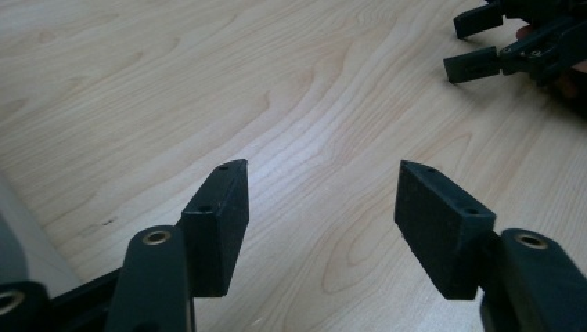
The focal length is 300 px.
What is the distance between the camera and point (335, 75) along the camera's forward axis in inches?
10.08

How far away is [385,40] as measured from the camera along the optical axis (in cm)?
29.5

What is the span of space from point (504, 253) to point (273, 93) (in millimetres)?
197

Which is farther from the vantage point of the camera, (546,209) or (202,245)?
(546,209)

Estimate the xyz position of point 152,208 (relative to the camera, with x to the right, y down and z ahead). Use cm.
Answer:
(-8.1, 2.4, 17.2)

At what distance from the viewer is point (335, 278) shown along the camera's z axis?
0.540 feet

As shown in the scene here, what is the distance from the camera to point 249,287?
156mm

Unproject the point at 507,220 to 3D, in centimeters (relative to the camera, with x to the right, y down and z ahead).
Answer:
(14.4, 3.7, 20.1)

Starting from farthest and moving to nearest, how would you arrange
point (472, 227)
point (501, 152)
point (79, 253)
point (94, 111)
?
point (501, 152) > point (94, 111) > point (79, 253) > point (472, 227)

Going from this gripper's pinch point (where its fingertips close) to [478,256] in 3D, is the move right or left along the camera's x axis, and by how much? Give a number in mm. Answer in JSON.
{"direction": "right", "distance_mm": 34}

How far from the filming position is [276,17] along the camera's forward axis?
291 mm

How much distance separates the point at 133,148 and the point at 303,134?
0.370ft

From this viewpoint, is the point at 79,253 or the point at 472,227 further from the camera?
the point at 79,253

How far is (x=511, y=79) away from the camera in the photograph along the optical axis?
0.29 m

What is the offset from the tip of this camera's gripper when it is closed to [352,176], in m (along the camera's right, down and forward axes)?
(0.030, -0.001, 0.089)

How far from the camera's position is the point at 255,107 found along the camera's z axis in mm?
224

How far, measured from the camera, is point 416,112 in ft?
0.81

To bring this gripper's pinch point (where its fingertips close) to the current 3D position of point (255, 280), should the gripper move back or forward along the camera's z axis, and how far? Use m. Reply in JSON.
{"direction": "forward", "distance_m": 0.045}

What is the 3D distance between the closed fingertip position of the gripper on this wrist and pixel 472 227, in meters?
0.06

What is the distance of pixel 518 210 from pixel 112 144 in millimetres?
276

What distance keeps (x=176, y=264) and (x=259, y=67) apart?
215mm

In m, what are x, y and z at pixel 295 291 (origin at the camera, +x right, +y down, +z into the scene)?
(0.001, 0.066, 0.158)

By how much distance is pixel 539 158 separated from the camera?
0.779 feet

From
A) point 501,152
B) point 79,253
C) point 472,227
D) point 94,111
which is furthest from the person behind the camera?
point 501,152

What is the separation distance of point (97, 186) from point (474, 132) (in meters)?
0.27

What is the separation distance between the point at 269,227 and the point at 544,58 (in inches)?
8.93
